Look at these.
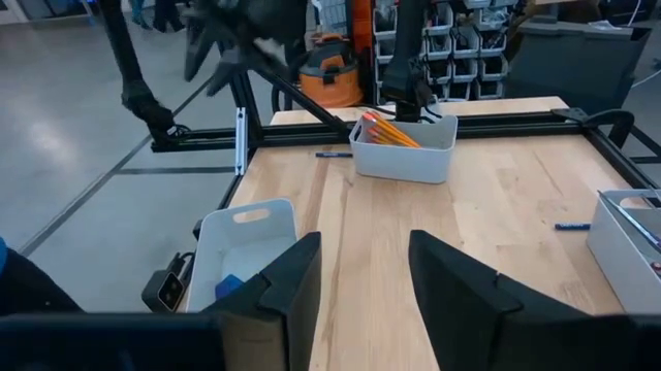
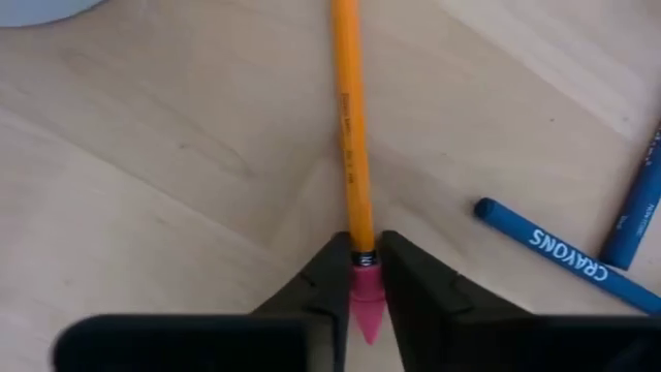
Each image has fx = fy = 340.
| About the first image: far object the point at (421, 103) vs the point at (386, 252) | point at (421, 103) |
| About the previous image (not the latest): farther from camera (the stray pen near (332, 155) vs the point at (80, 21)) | point at (80, 21) |
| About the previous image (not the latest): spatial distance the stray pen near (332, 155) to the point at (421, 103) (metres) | 0.2 |
